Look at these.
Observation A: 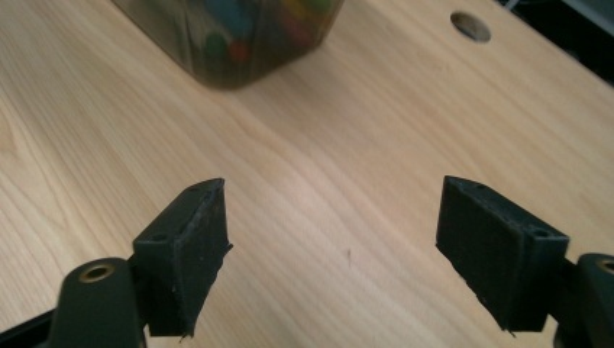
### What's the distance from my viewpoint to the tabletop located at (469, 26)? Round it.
It's roughly 34 centimetres from the lens.

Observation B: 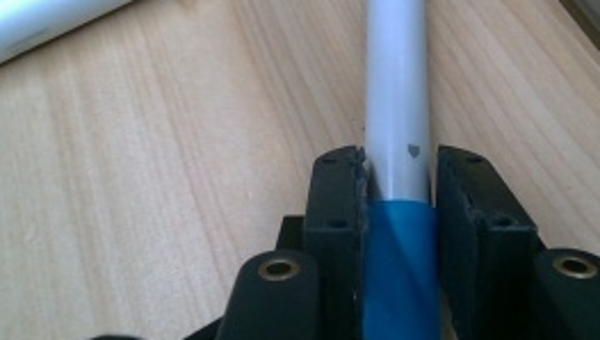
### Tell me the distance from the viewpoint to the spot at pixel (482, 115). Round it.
Close to 12 centimetres.

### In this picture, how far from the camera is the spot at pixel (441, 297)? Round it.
Estimated at 9 centimetres.

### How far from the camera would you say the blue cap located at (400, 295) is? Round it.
Close to 8 centimetres.

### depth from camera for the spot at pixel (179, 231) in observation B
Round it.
Roughly 12 centimetres from the viewpoint.

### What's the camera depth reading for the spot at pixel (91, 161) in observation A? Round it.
Somewhere near 17 centimetres.

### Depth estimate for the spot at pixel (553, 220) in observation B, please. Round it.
About 11 centimetres.

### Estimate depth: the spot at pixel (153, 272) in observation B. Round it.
Maybe 12 centimetres.

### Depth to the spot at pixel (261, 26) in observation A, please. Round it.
Looks like 19 centimetres.

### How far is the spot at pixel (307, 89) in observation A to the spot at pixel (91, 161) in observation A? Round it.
I'd say 14 centimetres.

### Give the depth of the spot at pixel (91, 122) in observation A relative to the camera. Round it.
Its depth is about 18 centimetres.

